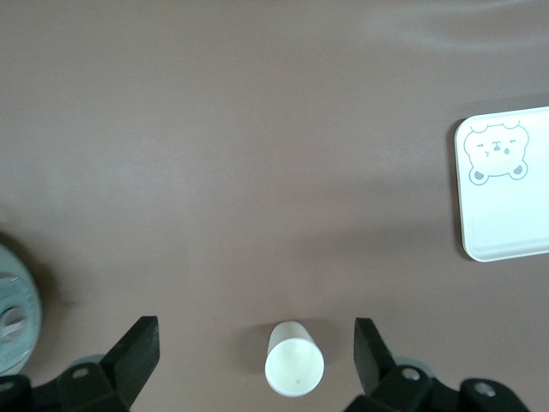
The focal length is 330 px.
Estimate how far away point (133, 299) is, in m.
0.496
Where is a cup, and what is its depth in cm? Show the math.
Pixel: (294, 364)
Edges: (289, 395), (302, 325)
Size in the image = √((302 − 289)² + (395 − 325)²) = 71 px
Real size ≈ 9.2 cm
Distance = focal length × real size / size in the image = 330 × 9.2 / 71 = 42.8 cm
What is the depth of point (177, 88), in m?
0.473
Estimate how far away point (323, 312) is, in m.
0.511
